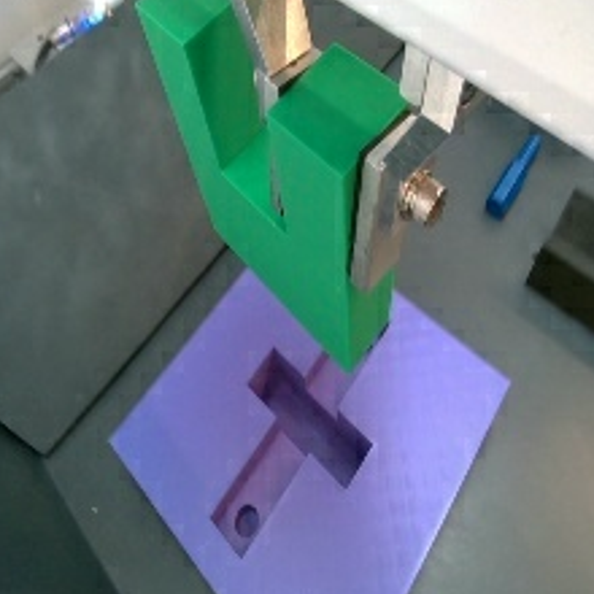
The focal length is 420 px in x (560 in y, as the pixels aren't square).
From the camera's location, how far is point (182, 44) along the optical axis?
0.148 meters

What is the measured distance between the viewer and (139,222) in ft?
1.413

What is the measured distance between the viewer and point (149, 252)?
0.437m

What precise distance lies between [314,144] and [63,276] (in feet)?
1.170

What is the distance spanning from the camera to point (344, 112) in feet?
0.410

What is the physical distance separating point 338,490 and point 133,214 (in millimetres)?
284

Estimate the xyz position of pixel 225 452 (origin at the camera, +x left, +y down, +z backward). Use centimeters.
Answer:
(5.6, 9.1, -32.8)

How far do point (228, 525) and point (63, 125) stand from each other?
308 mm

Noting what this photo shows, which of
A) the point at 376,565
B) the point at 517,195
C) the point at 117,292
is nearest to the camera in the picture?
the point at 376,565

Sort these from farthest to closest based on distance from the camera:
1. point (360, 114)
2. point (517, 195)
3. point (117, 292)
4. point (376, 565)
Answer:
point (517, 195) → point (117, 292) → point (376, 565) → point (360, 114)

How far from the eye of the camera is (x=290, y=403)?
0.385 m

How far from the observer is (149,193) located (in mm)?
435

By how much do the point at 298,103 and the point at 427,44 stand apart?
57 mm

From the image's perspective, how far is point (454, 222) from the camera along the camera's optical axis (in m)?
0.467

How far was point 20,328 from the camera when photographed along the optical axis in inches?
15.01

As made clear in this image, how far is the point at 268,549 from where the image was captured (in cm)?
29.5

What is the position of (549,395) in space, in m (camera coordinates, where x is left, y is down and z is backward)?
(-0.229, 0.067, -0.374)

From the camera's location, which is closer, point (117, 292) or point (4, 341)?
point (4, 341)

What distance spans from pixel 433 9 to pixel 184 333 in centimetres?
40.0

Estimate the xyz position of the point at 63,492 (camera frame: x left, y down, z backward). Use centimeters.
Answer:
(21.3, 13.4, -38.4)

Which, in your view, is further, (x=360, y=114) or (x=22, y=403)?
(x=22, y=403)

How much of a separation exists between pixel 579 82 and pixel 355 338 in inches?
4.83

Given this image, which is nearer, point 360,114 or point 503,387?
point 360,114
